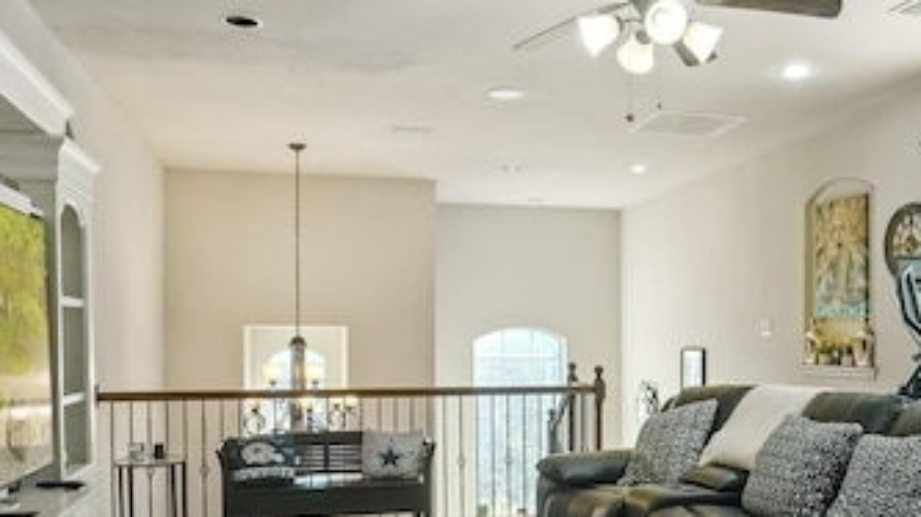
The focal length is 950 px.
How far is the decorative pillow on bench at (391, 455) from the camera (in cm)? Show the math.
Edges: (361, 454), (427, 454)
Actual size ≈ 38.4 cm
Size in pixels = 427 − 361 = 66 px
Depth = focal length × actual size / size in pixels = 950 × 38.4 / 66 = 552.7 cm
